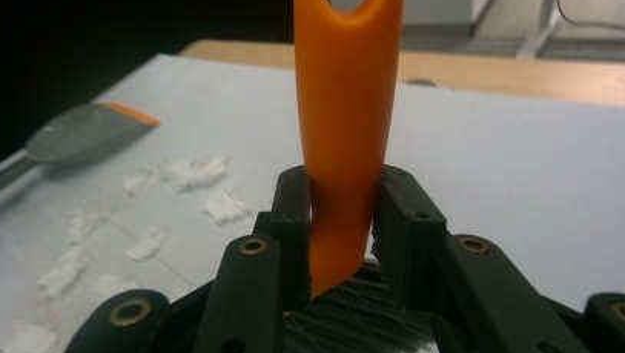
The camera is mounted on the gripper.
**Question:** Please verify whether the lens is less than 0.055 m from the handle at pixel (344, 122).
**Answer:** No

**Question:** How far away does pixel (413, 94) sit from the point where this was shot?
**Answer:** 0.359 m

**Question:** distance from camera to pixel (363, 60)?
**Answer:** 0.077 m

